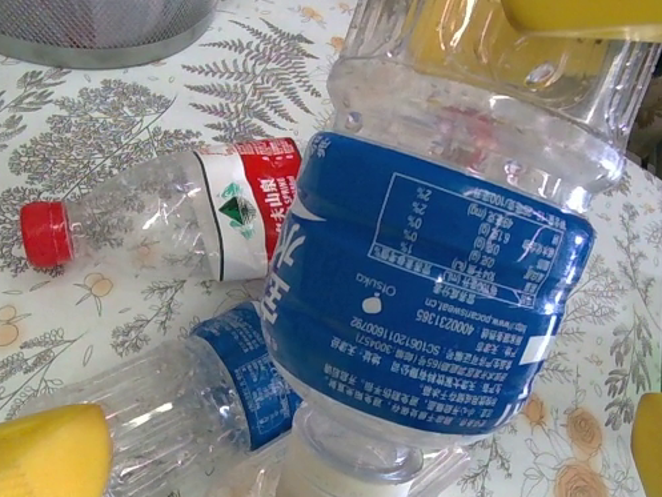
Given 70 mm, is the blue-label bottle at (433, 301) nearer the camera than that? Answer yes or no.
No.
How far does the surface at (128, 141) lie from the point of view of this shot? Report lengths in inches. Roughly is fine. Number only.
13
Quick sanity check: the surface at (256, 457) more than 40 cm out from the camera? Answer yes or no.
No.
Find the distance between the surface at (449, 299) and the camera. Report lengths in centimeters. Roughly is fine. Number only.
9
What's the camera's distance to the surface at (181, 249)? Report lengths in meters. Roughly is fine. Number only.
0.28
